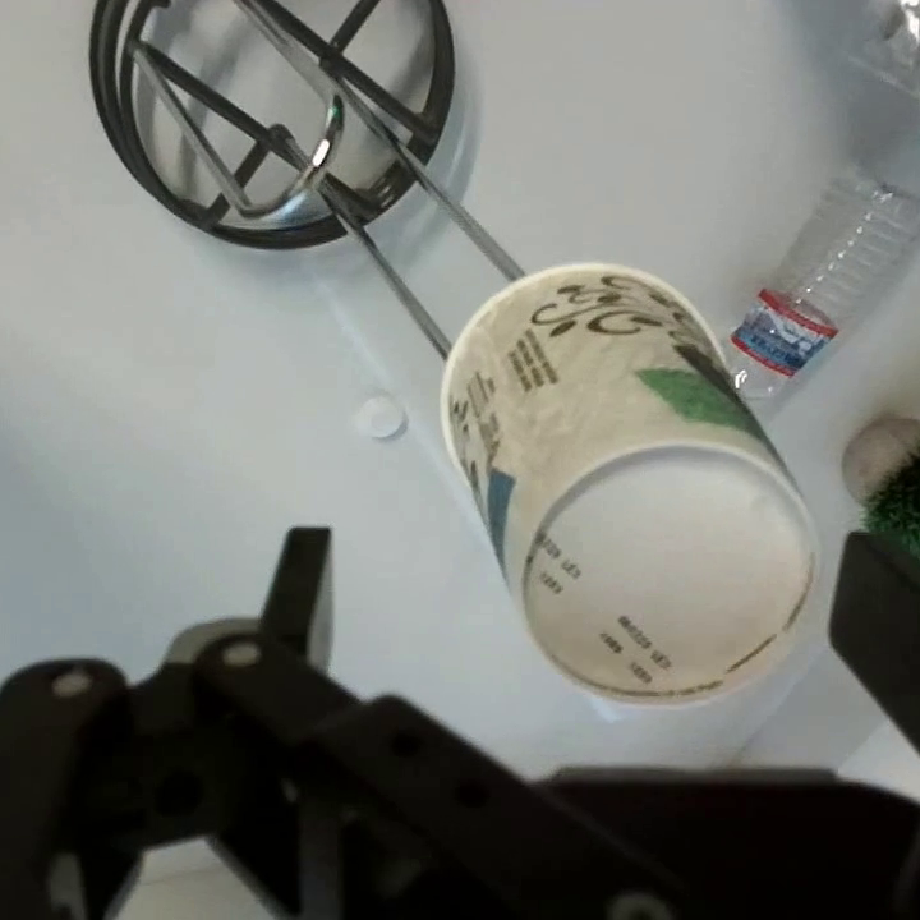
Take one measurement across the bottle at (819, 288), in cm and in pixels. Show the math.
Physical size ≈ 6.6 cm
Endpoints: (782, 264), (864, 318)
Size in the image = √((864 - 782)² + (318 - 264)²) = 98 px
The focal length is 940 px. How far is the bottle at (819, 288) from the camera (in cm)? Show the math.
Distance = focal length × physical size / size in the image = 940 × 6.6 / 98 = 63.3 cm
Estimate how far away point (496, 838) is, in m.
0.08
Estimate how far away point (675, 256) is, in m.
0.61
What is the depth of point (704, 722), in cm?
112.2
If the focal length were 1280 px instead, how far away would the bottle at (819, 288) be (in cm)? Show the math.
Distance = focal length × physical size / size in the image = 1280 × 6.6 / 98 = 86.2 cm
